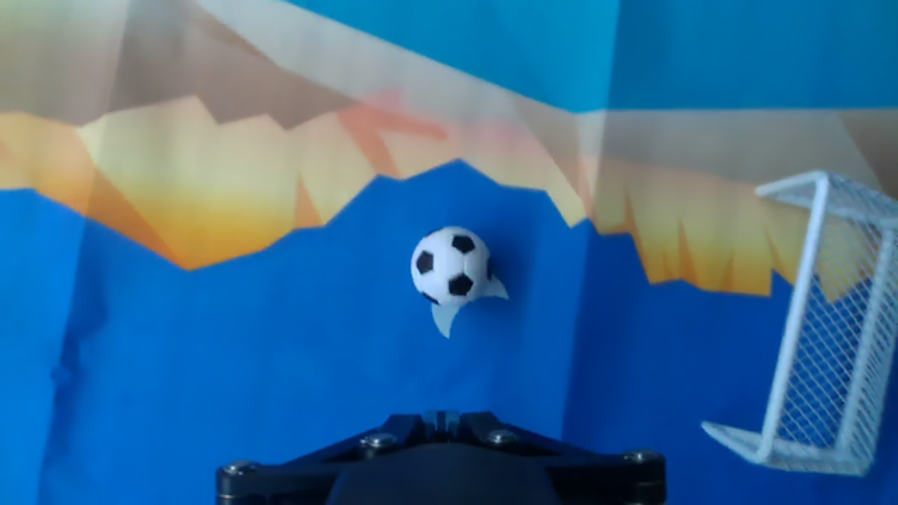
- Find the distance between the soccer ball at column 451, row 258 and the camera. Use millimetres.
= 261
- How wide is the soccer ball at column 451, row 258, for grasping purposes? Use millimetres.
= 33
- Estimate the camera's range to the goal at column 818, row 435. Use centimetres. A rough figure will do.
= 29
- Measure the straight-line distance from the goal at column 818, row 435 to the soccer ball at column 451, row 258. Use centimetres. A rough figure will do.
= 19
